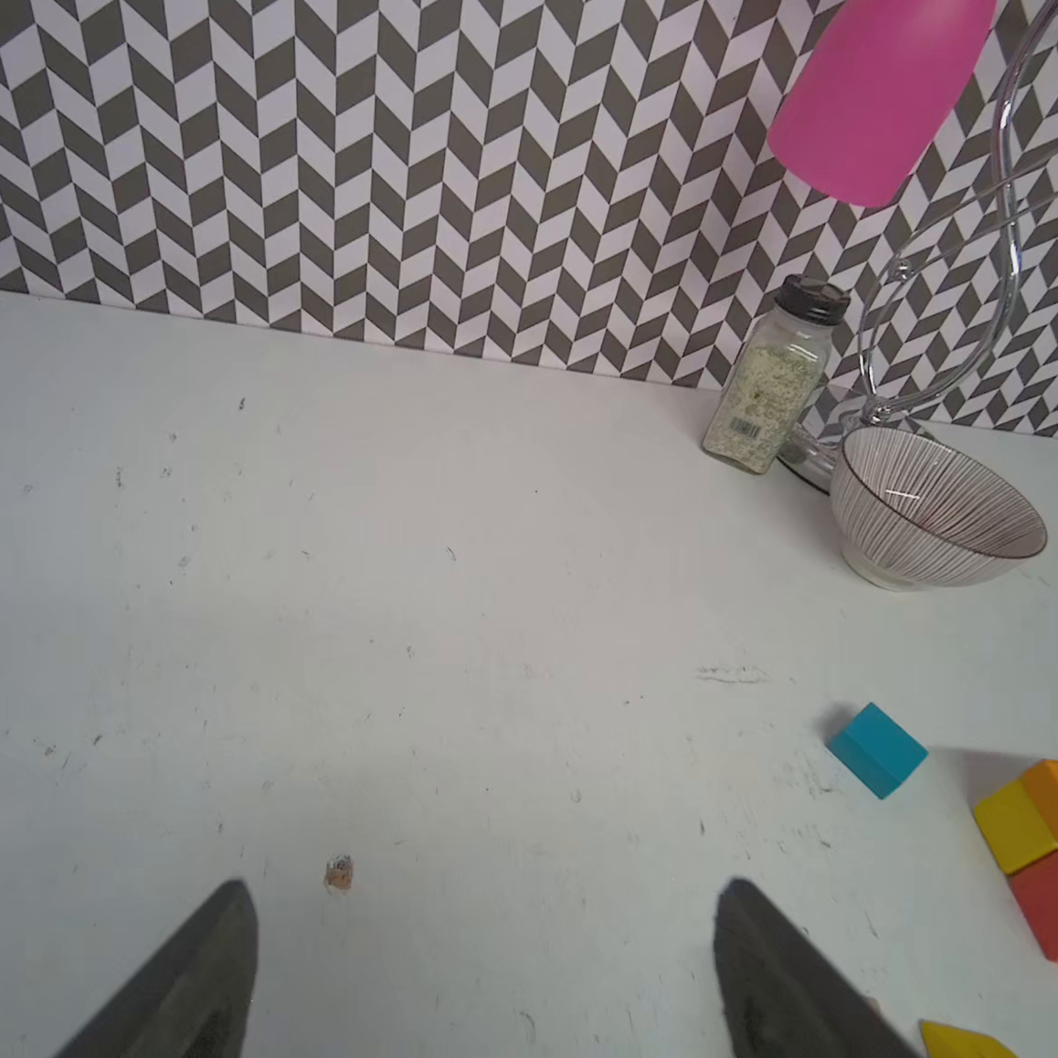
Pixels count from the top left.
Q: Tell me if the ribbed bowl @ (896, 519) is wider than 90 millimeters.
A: Yes
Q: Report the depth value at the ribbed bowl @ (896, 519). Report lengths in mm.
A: 333 millimeters
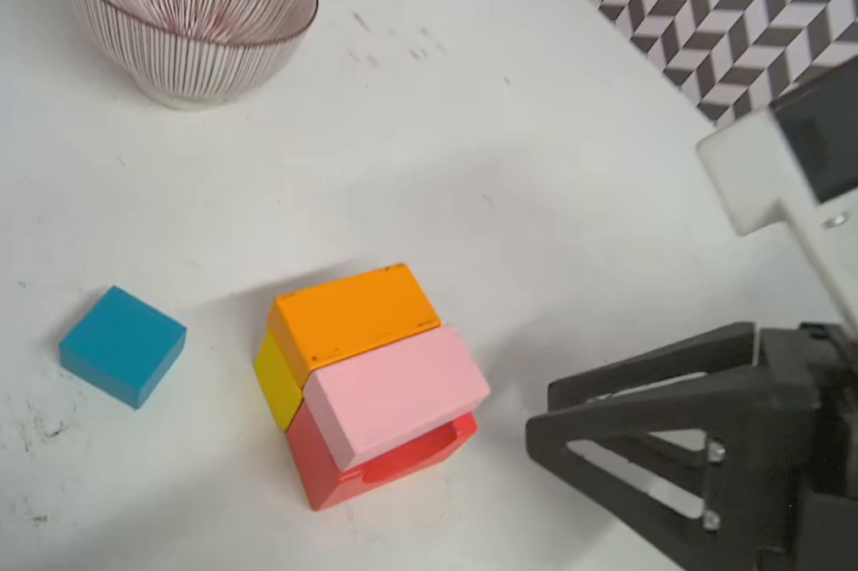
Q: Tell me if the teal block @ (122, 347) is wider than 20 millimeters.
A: Yes
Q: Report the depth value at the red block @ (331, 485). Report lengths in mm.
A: 189 millimeters
